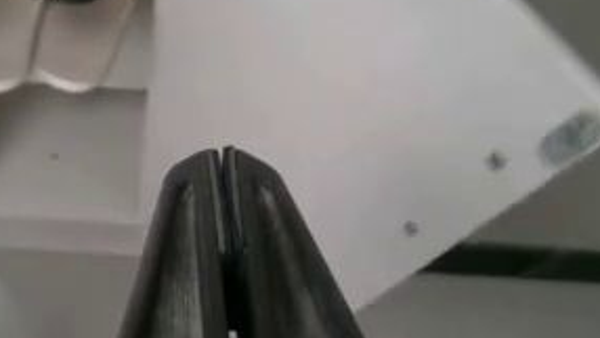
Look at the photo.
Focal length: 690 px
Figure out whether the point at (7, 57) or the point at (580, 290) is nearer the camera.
The point at (7, 57)
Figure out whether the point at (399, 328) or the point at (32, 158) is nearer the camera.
The point at (32, 158)
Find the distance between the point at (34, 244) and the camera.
1.077 metres
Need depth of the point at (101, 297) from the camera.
1.081 metres
